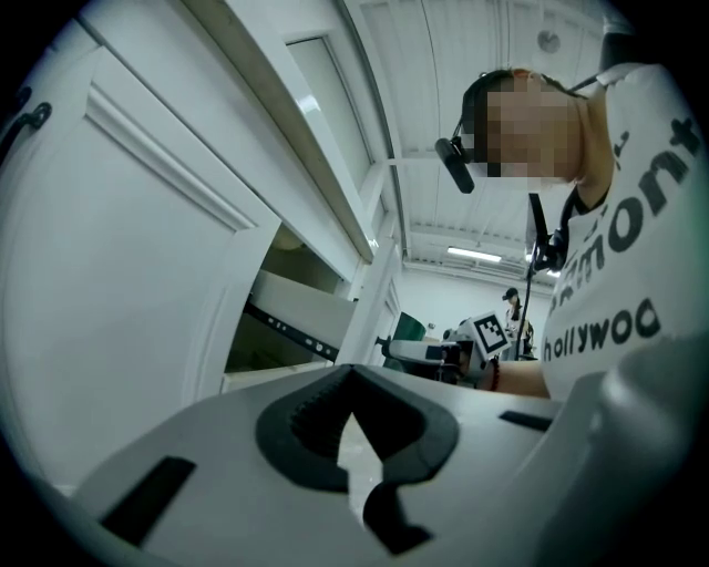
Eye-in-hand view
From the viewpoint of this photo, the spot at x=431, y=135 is 5.3 feet away.
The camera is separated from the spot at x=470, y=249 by 10.4 feet.
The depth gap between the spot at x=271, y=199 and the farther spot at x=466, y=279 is 13.1 feet.
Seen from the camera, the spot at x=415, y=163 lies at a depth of 6.2 feet.
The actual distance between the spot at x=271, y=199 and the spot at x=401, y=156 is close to 8.0 feet.
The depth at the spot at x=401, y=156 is 6.2 feet.
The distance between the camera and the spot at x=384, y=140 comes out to 5.7 feet.
